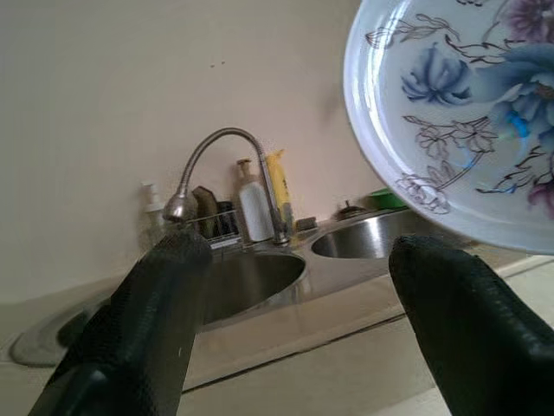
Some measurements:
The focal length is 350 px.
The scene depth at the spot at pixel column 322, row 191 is 89.6 centimeters.
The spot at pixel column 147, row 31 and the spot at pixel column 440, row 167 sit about 84.5 centimeters from each other.
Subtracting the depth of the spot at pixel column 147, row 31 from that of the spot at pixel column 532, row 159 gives -64.4 centimeters.
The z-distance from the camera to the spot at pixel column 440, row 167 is 19.8 centimeters.
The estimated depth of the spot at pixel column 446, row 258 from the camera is 7.9 centimeters.
